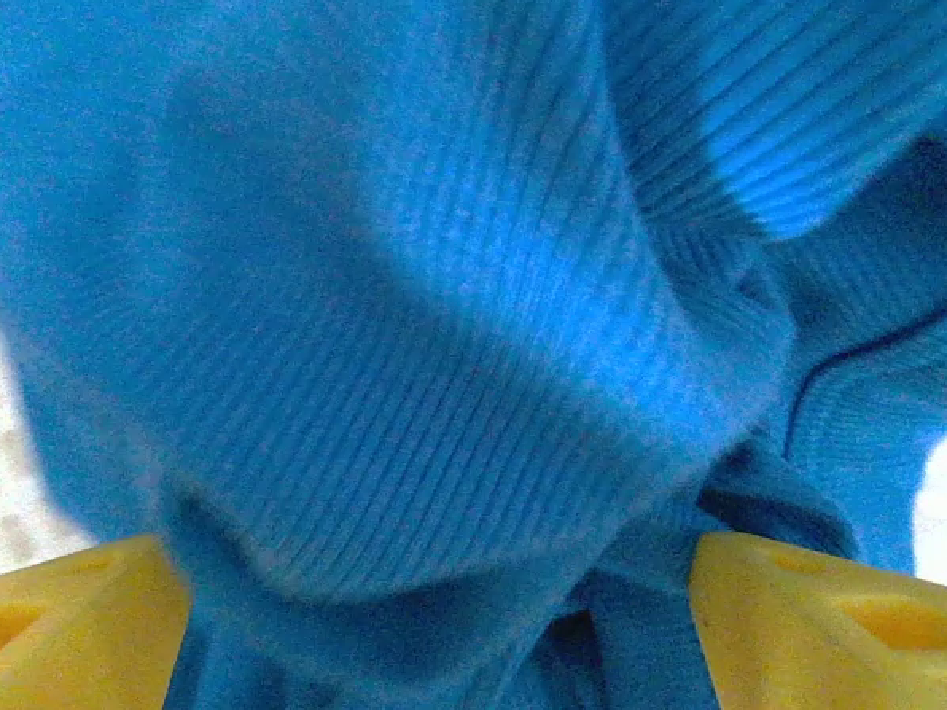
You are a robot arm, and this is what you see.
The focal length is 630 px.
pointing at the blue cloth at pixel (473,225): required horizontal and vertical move 0.3 cm to the right; 5.4 cm up
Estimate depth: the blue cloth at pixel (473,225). 6.4 cm
